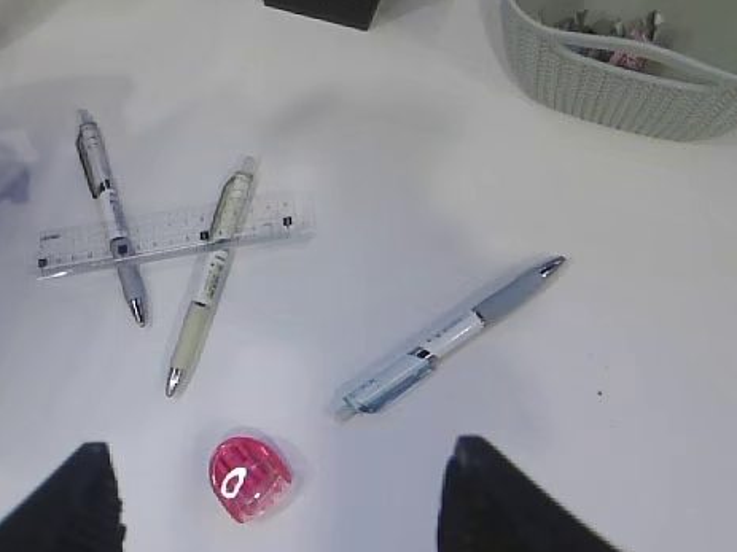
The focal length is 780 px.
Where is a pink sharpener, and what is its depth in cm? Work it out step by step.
Location: (252, 481)
Edges: (228, 437), (271, 512)
Apparent size = sqrt((271 - 228)^2 + (512 - 437)^2) = 86 px
True size: about 4.4 cm
Depth = focal length * true size / apparent size = 780 * 4.4 / 86 = 39.9 cm
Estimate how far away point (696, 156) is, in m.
0.422
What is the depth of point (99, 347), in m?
0.460
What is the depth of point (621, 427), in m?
0.393
